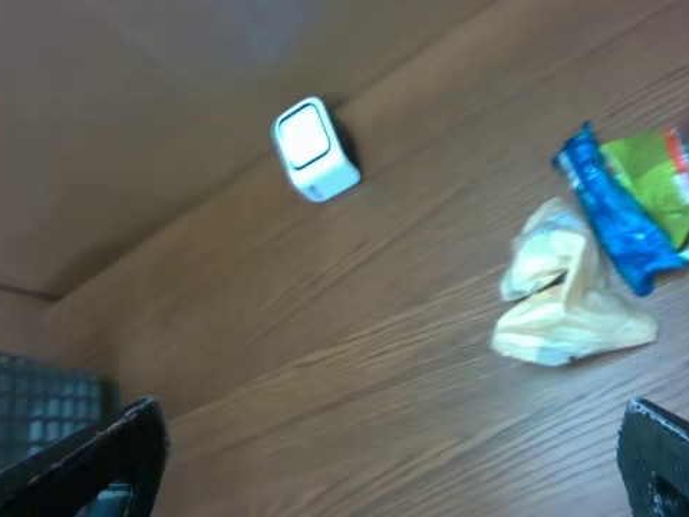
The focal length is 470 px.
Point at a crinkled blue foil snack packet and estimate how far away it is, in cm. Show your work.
Pixel: (610, 208)
Opposite edges: (567, 140), (655, 273)
Apparent size = √((655 - 567)² + (273 - 140)²) = 159 px
Real size ≈ 16.8 cm
Distance = focal length × real size / apparent size = 470 × 16.8 / 159 = 49.7 cm
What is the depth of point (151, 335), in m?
0.834
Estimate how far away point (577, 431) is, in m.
0.453
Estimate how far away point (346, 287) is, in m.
0.647
